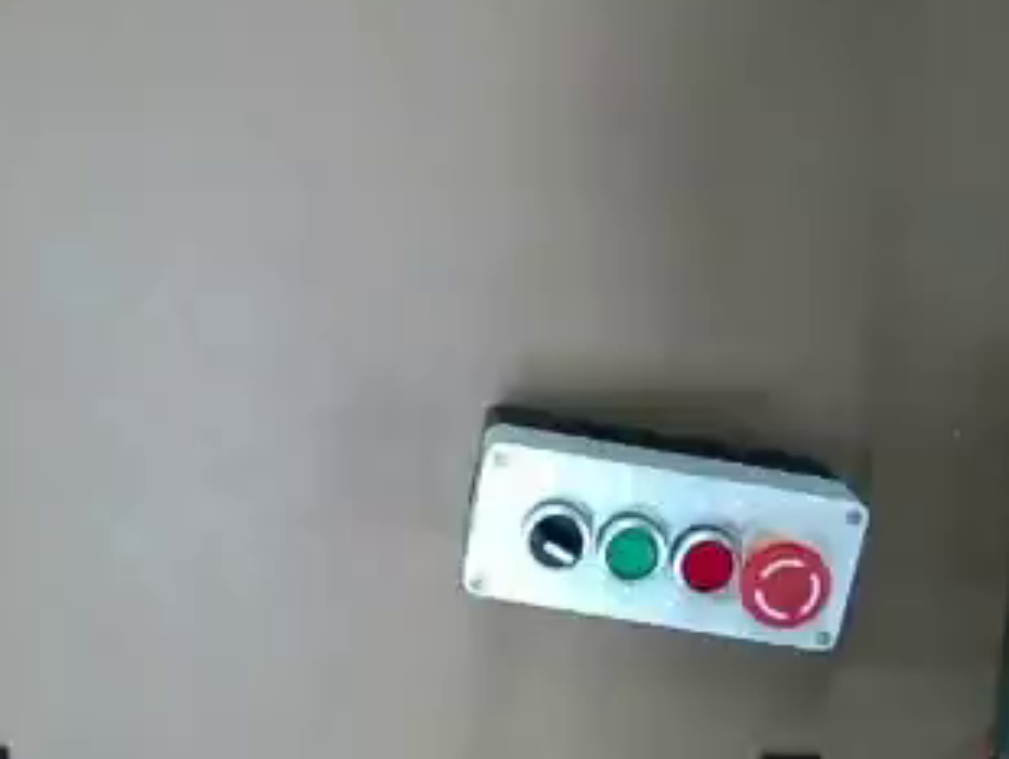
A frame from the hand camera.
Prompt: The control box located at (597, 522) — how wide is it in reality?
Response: 8 centimetres.

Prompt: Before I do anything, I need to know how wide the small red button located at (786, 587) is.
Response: 4 centimetres.

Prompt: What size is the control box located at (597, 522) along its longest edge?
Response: 17 centimetres.

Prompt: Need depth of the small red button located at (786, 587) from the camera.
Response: 54 centimetres.

